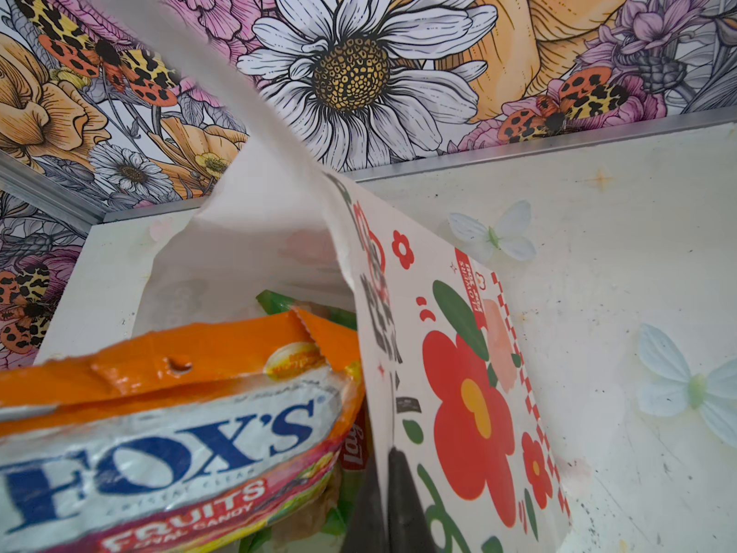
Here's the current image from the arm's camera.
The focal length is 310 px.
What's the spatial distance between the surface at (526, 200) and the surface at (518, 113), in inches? 4.6 in
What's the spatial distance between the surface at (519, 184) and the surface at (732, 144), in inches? 9.1 in
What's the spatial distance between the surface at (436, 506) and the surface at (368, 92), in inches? 16.8 in
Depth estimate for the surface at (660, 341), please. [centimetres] 29.0 cm
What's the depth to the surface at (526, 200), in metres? 0.395 m
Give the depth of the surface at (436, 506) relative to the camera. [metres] 0.099 m
